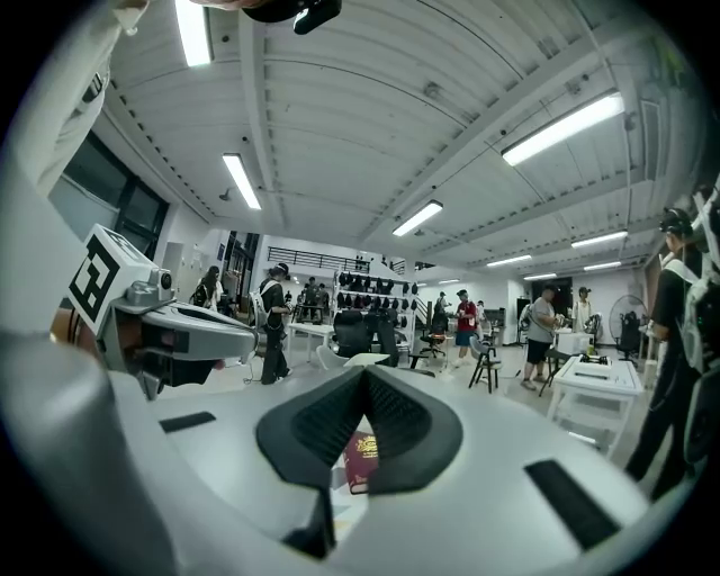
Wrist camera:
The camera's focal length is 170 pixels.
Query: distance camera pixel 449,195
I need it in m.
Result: About 2.24 m.
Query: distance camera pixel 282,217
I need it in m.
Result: About 3.20 m.
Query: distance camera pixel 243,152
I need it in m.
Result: About 1.54 m.
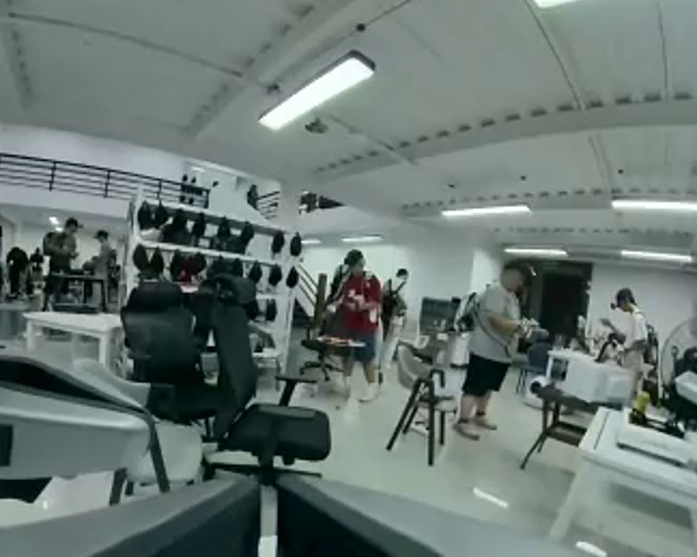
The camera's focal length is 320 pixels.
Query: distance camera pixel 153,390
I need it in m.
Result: About 1.22 m.
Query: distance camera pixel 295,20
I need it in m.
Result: About 1.86 m.
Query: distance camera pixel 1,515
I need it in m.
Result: About 0.68 m.
